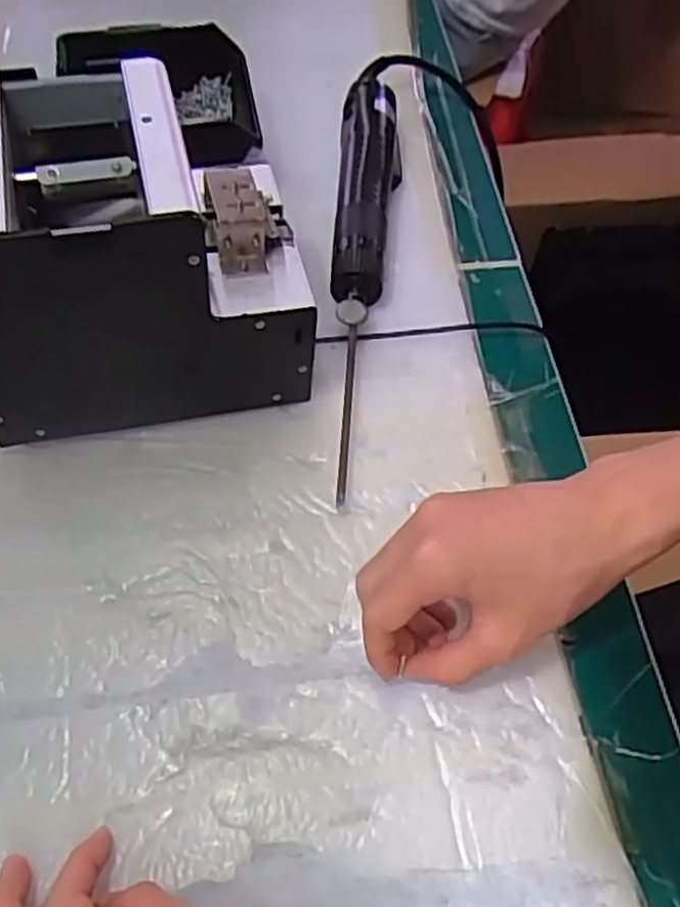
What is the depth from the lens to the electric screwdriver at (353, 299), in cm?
50.3
